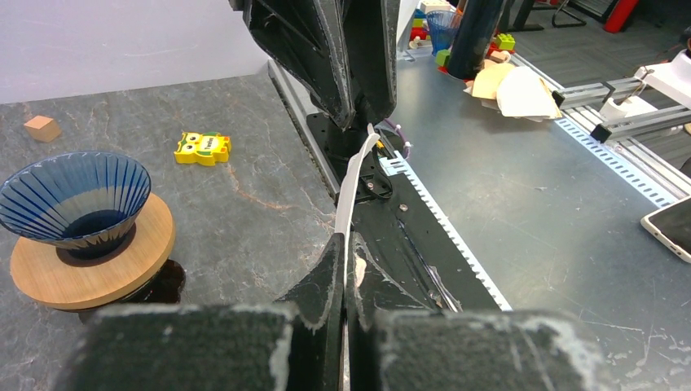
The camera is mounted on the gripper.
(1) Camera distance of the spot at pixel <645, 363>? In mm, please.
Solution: 370
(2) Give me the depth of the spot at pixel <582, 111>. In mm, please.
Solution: 701
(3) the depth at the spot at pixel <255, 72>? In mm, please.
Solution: 681
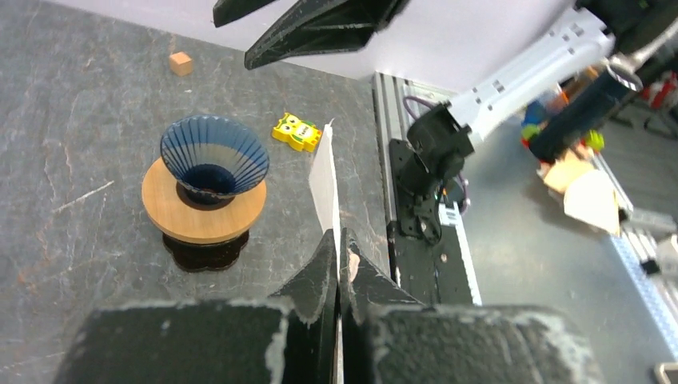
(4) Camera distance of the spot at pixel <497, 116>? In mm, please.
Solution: 442
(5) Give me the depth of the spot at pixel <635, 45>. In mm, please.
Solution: 394
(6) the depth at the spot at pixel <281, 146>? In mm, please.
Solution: 547
